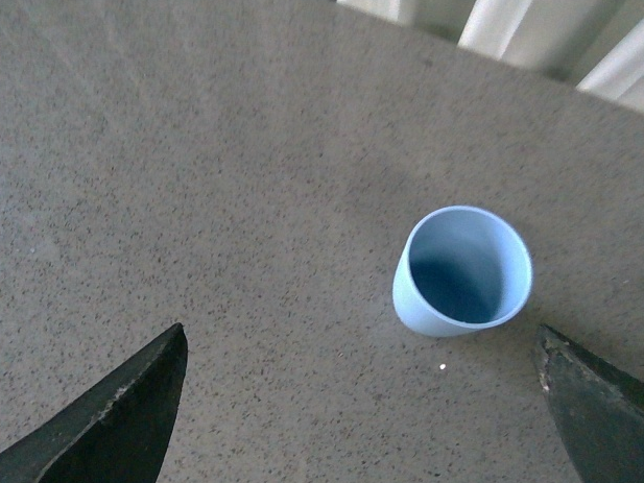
the spot at pixel 174,383 observed depth: 9.0 cm
the blue cup near 463,270 observed depth: 32.3 cm
real distance the blue cup near 463,270 to the spot at pixel 101,188: 32.7 cm
the spot at pixel 63,189 depth (from camera): 38.0 cm
further back: the spot at pixel 73,377 or the spot at pixel 620,22: The spot at pixel 620,22
the spot at pixel 180,294 z-depth: 34.0 cm
the spot at pixel 606,309 distance from lens: 34.4 cm
